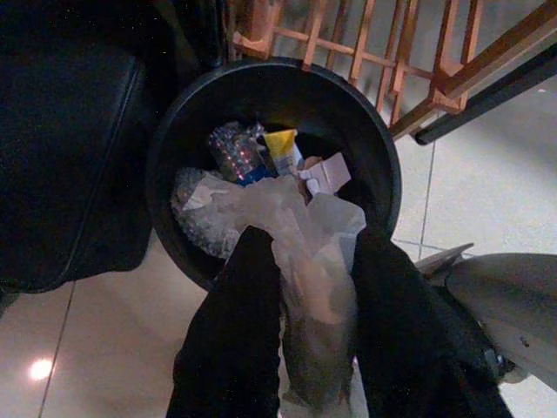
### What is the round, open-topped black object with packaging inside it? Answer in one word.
Bin

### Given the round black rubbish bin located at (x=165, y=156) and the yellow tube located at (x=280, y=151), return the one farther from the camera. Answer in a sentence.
Comparing the round black rubbish bin located at (x=165, y=156) with the yellow tube located at (x=280, y=151), the object at greater depth is the yellow tube.

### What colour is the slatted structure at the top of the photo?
It is orange-brown.

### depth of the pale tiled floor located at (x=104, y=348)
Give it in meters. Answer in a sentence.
The depth of the pale tiled floor located at (x=104, y=348) is 0.52 meters.

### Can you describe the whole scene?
Two dark gripper fingers hold a crumpled, translucent piece of plastic over a round container with some discarded packaging inside. The container stands on a tiled floor, with a dark padded object on the left and a slatted wooden structure at the top. A curved grey object is at the right edge.

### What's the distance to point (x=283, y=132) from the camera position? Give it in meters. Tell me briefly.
Looking through the camera, point (x=283, y=132) is about 0.53 meters away.

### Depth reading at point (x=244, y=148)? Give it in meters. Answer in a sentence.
By my estimate, point (x=244, y=148) is 0.49 meters from the camera.

